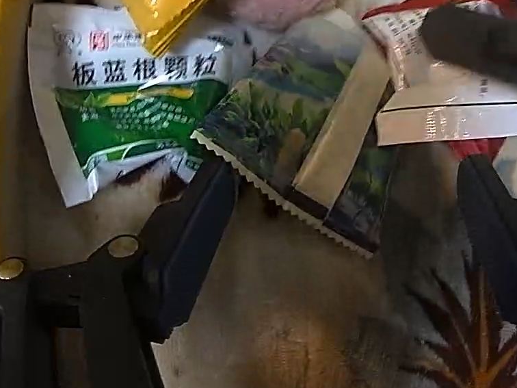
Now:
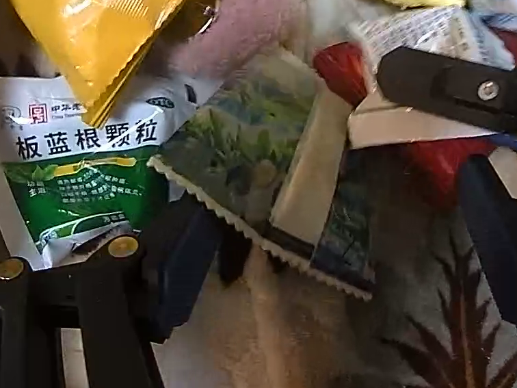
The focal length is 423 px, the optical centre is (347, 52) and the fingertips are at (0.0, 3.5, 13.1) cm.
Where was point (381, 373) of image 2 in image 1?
[405, 323]
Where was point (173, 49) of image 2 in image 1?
out of view
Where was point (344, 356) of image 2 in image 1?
[376, 298]
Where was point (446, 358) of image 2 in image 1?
[463, 319]
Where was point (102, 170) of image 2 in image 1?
[158, 99]
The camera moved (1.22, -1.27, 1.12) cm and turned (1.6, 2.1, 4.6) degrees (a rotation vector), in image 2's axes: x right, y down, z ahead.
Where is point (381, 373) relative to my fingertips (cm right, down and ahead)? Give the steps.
In image 1: (405, 323)
Lens distortion: too large to triangulate
Depth ~ 12.0 cm
Right of the camera ~ 1.2 cm
Down from the camera ~ 11.6 cm
From the fingertips = (right, down, depth) - fingertips = (1.2, 11.6, 12.0) - (0.0, 3.5, 13.1) = (1.2, 8.1, -1.1) cm
If I closed now, would that point be between the fingertips? no
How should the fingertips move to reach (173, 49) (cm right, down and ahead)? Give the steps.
In image 1: out of view, so can't triangulate
Depth ~ 12.5 cm
Right of the camera ~ -5.5 cm
Down from the camera ~ -0.1 cm
From the fingertips = (right, down, depth) - fingertips = (-5.5, -0.1, 12.5) - (0.0, 3.5, 13.1) = (-5.5, -3.6, -0.6) cm
If I closed now, would that point be between the fingertips? no
